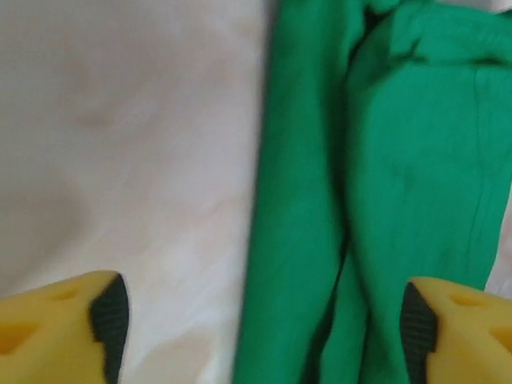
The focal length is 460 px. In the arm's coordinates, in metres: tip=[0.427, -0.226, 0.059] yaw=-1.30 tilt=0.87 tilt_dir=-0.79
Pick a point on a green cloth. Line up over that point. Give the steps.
Green cloth: pixel (399, 90)
Where the gripper would land: (156, 250)
Error right in the picture ~ 0.084 m
Error up in the picture ~ 0.043 m
Picture right, in the arm's axes = (cos(yaw), sin(yaw)) = (cos(-1.30), sin(-1.30)) = (0.267, -0.964)
Picture up, in the arm's axes = (-sin(yaw), cos(yaw)) = (0.964, 0.267)
Move = error right * picture right + error up * picture up = 0.084 * (0.267, -0.964) + 0.043 * (0.964, 0.267) = (0.064, -0.069) m
New position = tip + move = (0.427, -0.226) + (0.064, -0.069) = (0.491, -0.295) m
Length of the move = sqrt(0.064**2 + (-0.069)**2) = 0.094 m
Lined up before moving (within 0.02 m)? 0.094 >= 0.02, so no
